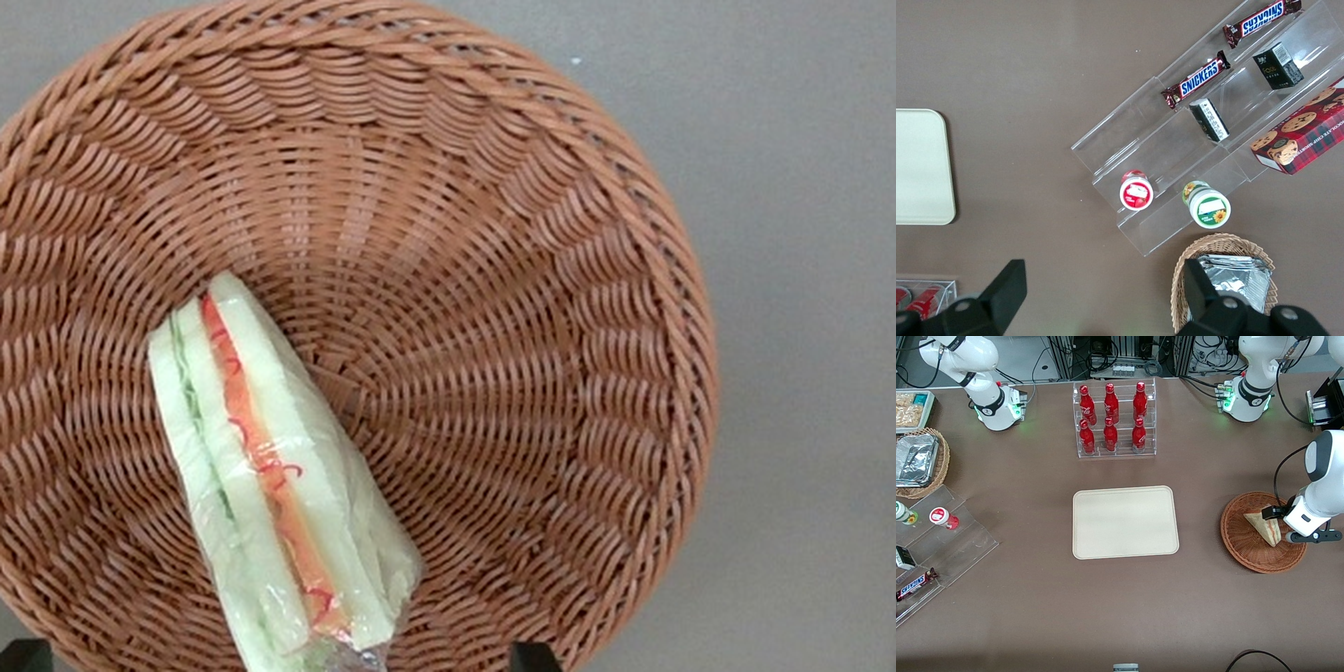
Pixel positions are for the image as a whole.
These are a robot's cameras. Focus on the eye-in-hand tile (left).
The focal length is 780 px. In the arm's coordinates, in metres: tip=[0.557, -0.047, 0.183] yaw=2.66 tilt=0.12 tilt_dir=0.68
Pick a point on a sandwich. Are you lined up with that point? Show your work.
Sandwich: pixel (277, 501)
Going straight down, the gripper lands at: (318, 492)
Gap right in the image ≈ -0.013 m
Gap up in the image ≈ -0.003 m
Image right, in the arm's axes = (cos(yaw), sin(yaw)) = (cos(2.66), sin(2.66)) = (-0.886, 0.463)
Image up, in the arm's axes = (-sin(yaw), cos(yaw)) = (-0.463, -0.886)
Move = gap right · image right + gap up · image up = -0.013 · (-0.886, 0.463) + (-0.003) · (-0.463, -0.886) = (0.013, -0.003) m
Goal = tip + move = (0.557, -0.047) + (0.013, -0.003) = (0.570, -0.050) m
Length of the move = √(0.013² + (-0.003)²) = 0.013 m
Lined up (within 0.02 m)? 0.013 < 0.02, so yes
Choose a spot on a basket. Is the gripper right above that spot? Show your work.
Basket: pixel (542, 179)
Going straight down, the gripper lands at: (318, 492)
Gap right in the image ≈ 0.077 m
Gap up in the image ≈ 0.096 m
Image right, in the arm's axes = (cos(yaw), sin(yaw)) = (cos(2.66), sin(2.66)) = (-0.886, 0.463)
Image up, in the arm's axes = (-sin(yaw), cos(yaw)) = (-0.463, -0.886)
Move = gap right · image right + gap up · image up = 0.077 · (-0.886, 0.463) + 0.096 · (-0.463, -0.886) = (-0.113, -0.049) m
Goal = tip + move = (0.557, -0.047) + (-0.113, -0.049) = (0.444, -0.096) m
Length of the move = √((-0.113)² + (-0.049)²) = 0.123 m
Lined up (within 0.02 m)? 0.123 ≥ 0.02, so no
